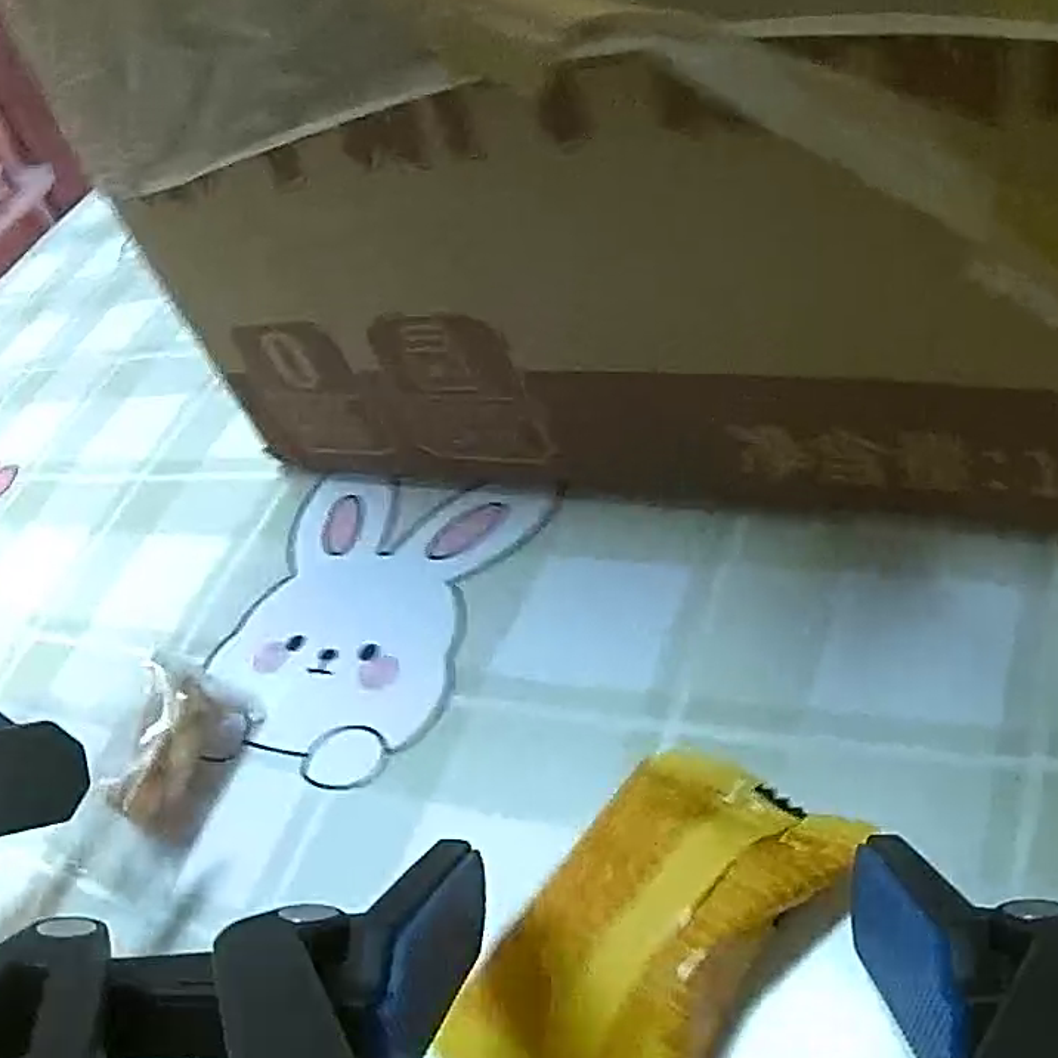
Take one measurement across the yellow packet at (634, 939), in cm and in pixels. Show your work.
Physical size ≈ 3.2 cm
Edges: (545, 882), (736, 1004)
Size in pixels = √((736 - 545)² + (1004 - 882)²) = 227 px
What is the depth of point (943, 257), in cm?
16.2
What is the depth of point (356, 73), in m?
0.17
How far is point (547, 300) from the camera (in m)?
0.20
